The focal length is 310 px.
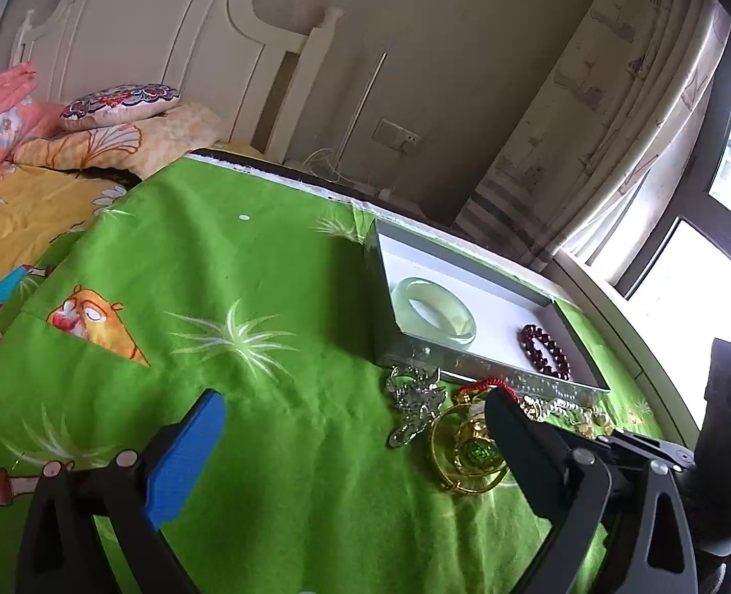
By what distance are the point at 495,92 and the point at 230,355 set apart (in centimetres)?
117.9

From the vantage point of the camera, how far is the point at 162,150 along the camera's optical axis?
1.907ft

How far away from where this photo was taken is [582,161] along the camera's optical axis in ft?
2.25

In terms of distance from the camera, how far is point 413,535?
0.12 m

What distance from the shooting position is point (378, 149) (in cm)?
103.3

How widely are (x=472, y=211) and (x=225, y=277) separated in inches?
36.11

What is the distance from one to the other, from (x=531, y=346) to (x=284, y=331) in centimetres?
27.0

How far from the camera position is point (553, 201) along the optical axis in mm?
781

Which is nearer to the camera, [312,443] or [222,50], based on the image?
[312,443]

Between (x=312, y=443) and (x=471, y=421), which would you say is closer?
(x=312, y=443)

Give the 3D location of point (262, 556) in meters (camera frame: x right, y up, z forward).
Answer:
(-0.042, -0.107, 0.092)

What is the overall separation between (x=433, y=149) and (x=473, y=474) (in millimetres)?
1093

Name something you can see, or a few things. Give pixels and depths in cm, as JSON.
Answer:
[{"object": "pendant", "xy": [474, 453], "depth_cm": 16.9}, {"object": "silver brooch", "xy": [415, 401], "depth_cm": 18.9}]

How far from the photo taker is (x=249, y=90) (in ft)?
2.75

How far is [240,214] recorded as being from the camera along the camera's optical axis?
28.9 cm

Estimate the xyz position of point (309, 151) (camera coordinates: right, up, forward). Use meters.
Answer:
(-0.194, 0.518, 1.028)

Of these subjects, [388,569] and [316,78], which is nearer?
[388,569]

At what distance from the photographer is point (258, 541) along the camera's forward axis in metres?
0.10
